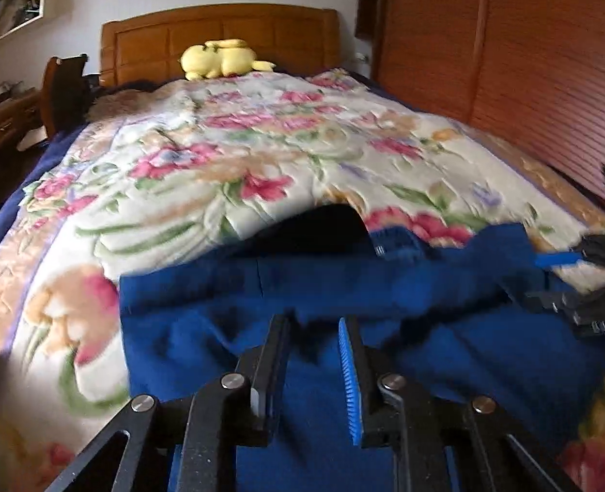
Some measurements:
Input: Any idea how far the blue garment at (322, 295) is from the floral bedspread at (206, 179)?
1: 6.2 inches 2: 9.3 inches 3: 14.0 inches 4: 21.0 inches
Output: 3
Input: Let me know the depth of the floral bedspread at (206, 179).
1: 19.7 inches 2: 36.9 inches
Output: 1
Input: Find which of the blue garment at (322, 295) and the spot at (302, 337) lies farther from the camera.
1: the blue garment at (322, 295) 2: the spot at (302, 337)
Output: 1
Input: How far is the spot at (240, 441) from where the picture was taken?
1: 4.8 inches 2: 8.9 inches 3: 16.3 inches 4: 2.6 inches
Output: 4
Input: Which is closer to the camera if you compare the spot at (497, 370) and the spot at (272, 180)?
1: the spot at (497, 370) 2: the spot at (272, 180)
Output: 1
